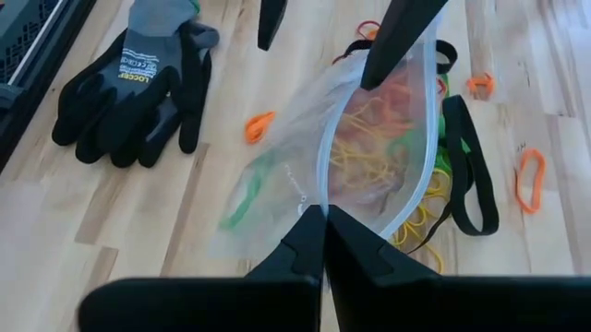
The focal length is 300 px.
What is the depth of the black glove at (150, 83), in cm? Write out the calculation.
True span ≈ 12.8 cm
Edges: (84, 69), (206, 95)
Span in the image = √((206 − 84)² + (95 − 69)²) = 125 px
Depth = focal length × true span ÷ span in the image = 300 × 12.8 ÷ 125 = 30.7 cm
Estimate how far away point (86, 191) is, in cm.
29.5
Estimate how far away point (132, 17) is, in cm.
34.7
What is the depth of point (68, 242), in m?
0.277
